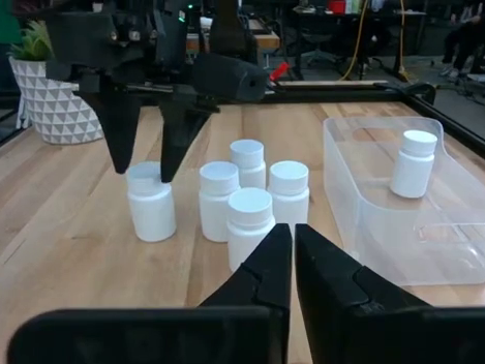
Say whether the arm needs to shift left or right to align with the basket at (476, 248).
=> Measured against the claw, the basket at (476, 248) lies right.
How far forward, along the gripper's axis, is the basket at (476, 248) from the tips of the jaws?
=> The basket at (476, 248) lies ahead of the gripper tips, along the gripper axis, by 5.2 inches.
